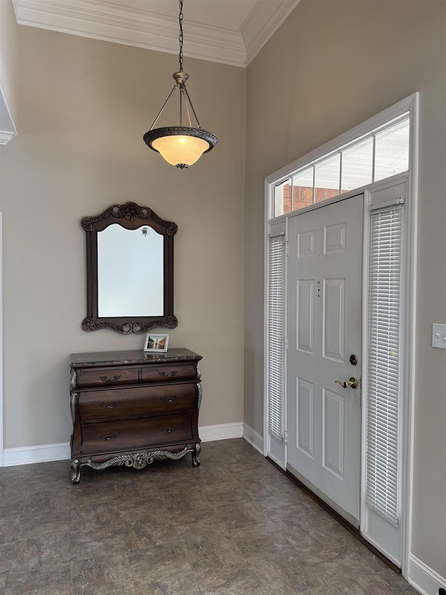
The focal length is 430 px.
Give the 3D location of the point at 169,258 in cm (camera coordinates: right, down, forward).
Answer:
(-52, -38, 413)

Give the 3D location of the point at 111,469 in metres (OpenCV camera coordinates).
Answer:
(-0.96, 1.48, 3.68)

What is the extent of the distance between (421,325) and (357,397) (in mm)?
711

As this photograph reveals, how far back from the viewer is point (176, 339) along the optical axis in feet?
13.9

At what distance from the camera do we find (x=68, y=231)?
3861 millimetres

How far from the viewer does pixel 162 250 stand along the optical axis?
411cm

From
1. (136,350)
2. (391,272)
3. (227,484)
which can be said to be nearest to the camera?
(391,272)

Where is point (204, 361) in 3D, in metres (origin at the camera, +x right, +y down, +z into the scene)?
(-0.19, 0.66, 4.36)

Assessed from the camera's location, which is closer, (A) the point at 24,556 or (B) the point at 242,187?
(A) the point at 24,556

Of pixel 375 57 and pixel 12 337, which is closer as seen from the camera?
pixel 375 57

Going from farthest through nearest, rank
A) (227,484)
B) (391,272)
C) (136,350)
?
(136,350)
(227,484)
(391,272)

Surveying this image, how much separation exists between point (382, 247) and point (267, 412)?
6.80ft

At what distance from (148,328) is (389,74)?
111 inches

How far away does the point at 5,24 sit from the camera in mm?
3064

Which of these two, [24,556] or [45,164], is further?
[45,164]

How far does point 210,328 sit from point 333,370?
170cm

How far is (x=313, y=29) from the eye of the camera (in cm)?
313

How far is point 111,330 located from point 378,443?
2.52 m

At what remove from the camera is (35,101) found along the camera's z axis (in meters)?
3.75

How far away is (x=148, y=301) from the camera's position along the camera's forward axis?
4.08 metres

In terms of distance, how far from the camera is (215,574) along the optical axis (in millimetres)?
2326

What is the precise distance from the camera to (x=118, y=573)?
2.33 m

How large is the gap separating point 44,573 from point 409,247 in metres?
2.63
